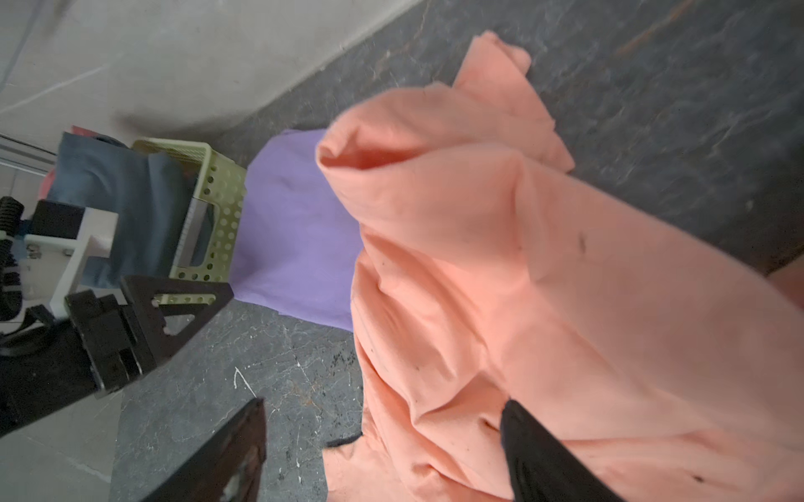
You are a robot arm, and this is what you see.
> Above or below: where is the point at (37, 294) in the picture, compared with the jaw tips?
above
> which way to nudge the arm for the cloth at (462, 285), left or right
right
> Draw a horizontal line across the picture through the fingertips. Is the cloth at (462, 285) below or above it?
above
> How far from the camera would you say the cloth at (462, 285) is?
around 22.3 centimetres
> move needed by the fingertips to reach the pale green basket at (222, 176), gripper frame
left by 20.6 centimetres, then up by 0.4 centimetres, then forward by 31.0 centimetres
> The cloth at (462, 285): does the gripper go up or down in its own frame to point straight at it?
down
